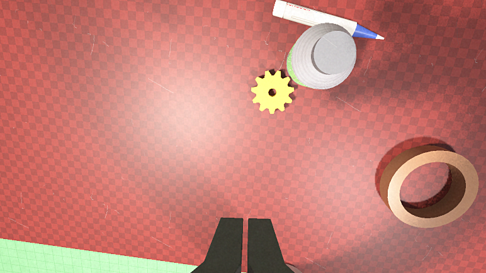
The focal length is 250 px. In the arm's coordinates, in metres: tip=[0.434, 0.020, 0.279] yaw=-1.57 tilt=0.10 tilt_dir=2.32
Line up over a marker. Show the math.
Marker: at (318, 17)
Where the gripper would land: (261, 126)
Error right in the picture ≈ 0.057 m
Error up in the picture ≈ 0.126 m
Picture right, in the arm's axes = (cos(yaw), sin(yaw)) = (cos(-1.57), sin(-1.57)) = (0.001, -1.000)
Picture up, in the arm's axes = (-sin(yaw), cos(yaw)) = (1.000, 0.001)
Move = error right × picture right + error up × picture up = 0.057 × (0.001, -1.000) + 0.126 × (1.000, 0.001) = (0.126, -0.057) m
Goal = tip + move = (0.434, 0.020) + (0.126, -0.057) = (0.560, -0.037) m
Length of the move = √(0.126² + (-0.057)²) = 0.138 m
Lined up before the move (within 0.02 m)? 0.138 ≥ 0.02, so no
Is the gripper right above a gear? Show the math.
Gear: at (279, 95)
Where the gripper would land: (261, 126)
Error right in the picture ≈ 0.020 m
Error up in the picture ≈ 0.042 m
Picture right, in the arm's axes = (cos(yaw), sin(yaw)) = (cos(-1.57), sin(-1.57)) = (0.001, -1.000)
Picture up, in the arm's axes = (-sin(yaw), cos(yaw)) = (1.000, 0.001)
Move = error right × picture right + error up × picture up = 0.020 × (0.001, -1.000) + 0.042 × (1.000, 0.001) = (0.042, -0.020) m
Goal = tip + move = (0.434, 0.020) + (0.042, -0.020) = (0.476, 0.000) m
Length of the move = √(0.042² + (-0.020)²) = 0.047 m
Lined up (within 0.02 m)? 0.047 ≥ 0.02, so no
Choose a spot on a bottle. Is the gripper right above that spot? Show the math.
Bottle: at (322, 56)
Where the gripper would land: (261, 126)
Error right in the picture ≈ 0.045 m
Error up in the picture ≈ 0.078 m
Picture right, in the arm's axes = (cos(yaw), sin(yaw)) = (cos(-1.57), sin(-1.57)) = (0.001, -1.000)
Picture up, in the arm's axes = (-sin(yaw), cos(yaw)) = (1.000, 0.001)
Move = error right × picture right + error up × picture up = 0.045 × (0.001, -1.000) + 0.078 × (1.000, 0.001) = (0.078, -0.045) m
Goal = tip + move = (0.434, 0.020) + (0.078, -0.045) = (0.512, -0.025) m
Length of the move = √(0.078² + (-0.045)²) = 0.090 m
Lined up (within 0.02 m)? 0.090 ≥ 0.02, so no
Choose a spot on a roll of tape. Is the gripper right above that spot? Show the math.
Roll of tape: at (444, 207)
Where the gripper would land: (261, 126)
Error right in the picture ≈ 0.242 m
Error up in the picture ≈ -0.092 m
Picture right, in the arm's axes = (cos(yaw), sin(yaw)) = (cos(-1.57), sin(-1.57)) = (0.001, -1.000)
Picture up, in the arm's axes = (-sin(yaw), cos(yaw)) = (1.000, 0.001)
Move = error right × picture right + error up × picture up = 0.242 × (0.001, -1.000) + (-0.092) × (1.000, 0.001) = (-0.092, -0.242) m
Goal = tip + move = (0.434, 0.020) + (-0.092, -0.242) = (0.342, -0.222) m
Length of the move = √((-0.092)² + (-0.242)²) = 0.259 m
Lined up (within 0.02 m)? 0.259 ≥ 0.02, so no
